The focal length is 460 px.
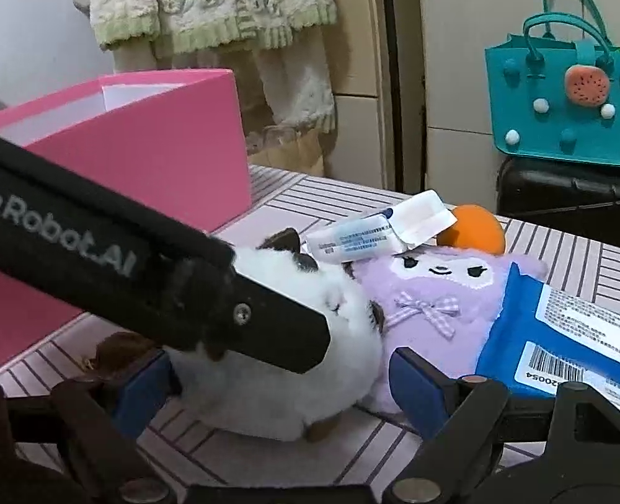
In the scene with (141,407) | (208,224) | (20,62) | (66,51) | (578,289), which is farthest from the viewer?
(66,51)

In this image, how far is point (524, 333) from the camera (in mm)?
172

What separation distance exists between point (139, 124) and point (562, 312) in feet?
0.816

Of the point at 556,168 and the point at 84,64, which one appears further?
the point at 84,64

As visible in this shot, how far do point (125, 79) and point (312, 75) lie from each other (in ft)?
2.771

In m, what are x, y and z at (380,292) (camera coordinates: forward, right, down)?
(0.210, 0.032, 0.018)

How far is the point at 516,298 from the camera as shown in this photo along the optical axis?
0.193 metres

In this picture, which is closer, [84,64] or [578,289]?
[578,289]

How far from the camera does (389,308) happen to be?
0.198 metres

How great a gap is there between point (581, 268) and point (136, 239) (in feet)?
0.893

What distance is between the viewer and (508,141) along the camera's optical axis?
0.752 meters

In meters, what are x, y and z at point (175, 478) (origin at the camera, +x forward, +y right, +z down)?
(0.160, -0.051, 0.088)

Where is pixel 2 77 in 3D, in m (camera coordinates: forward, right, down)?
(1.087, -0.907, -0.528)

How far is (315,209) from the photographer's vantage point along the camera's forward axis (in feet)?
1.164

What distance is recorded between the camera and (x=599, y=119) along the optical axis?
64.6cm

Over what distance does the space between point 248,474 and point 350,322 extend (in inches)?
2.87

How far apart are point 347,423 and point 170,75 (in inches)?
12.00

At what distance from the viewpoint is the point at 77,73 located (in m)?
1.272

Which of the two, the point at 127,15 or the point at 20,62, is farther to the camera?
the point at 20,62

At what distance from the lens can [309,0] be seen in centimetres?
95.5

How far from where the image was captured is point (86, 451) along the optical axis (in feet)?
0.207

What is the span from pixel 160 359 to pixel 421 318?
0.345 feet

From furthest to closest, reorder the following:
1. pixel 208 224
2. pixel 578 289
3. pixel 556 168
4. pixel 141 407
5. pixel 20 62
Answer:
pixel 20 62
pixel 556 168
pixel 208 224
pixel 578 289
pixel 141 407
